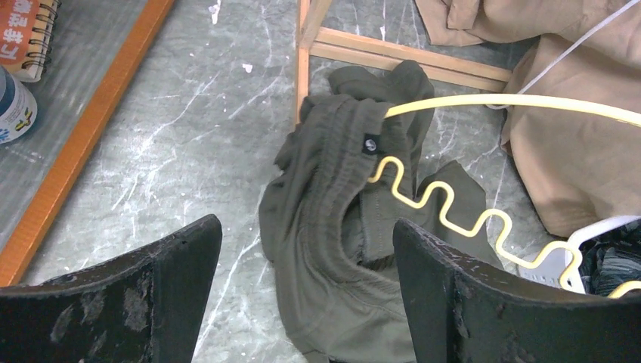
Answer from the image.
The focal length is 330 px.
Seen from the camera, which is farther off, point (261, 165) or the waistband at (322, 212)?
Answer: point (261, 165)
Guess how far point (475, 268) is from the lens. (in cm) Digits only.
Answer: 9
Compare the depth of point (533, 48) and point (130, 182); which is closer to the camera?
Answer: point (130, 182)
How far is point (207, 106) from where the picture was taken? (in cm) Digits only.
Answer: 36
